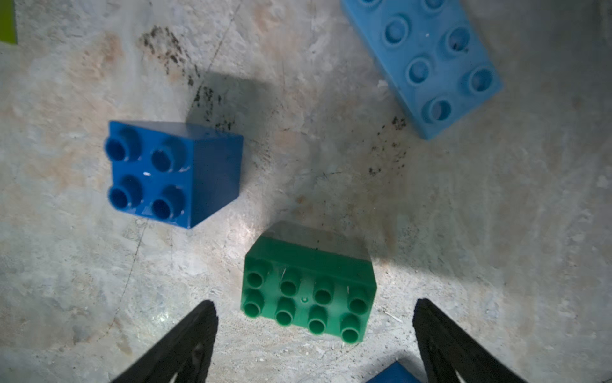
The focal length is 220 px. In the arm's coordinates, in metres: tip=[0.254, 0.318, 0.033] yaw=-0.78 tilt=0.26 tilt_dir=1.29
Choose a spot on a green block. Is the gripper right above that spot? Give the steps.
Green block: at (307, 288)
Going straight down, the gripper lands at: (314, 304)
Error right in the image ≈ -0.004 m
Error up in the image ≈ 0.005 m
Image right, in the arm's axes = (cos(yaw), sin(yaw)) = (cos(-0.78), sin(-0.78)) = (0.711, -0.703)
Image up, in the arm's axes = (-sin(yaw), cos(yaw)) = (0.703, 0.711)
Move = error right × image right + error up × image up = -0.004 × (0.711, -0.703) + 0.005 × (0.703, 0.711) = (0.001, 0.006) m
New position = tip + move = (0.254, 0.318) + (0.001, 0.006) = (0.255, 0.324) m
Distance to move = √(0.001² + 0.006²) = 0.006 m
Lined up (within 0.02 m)? 0.006 < 0.02, so yes
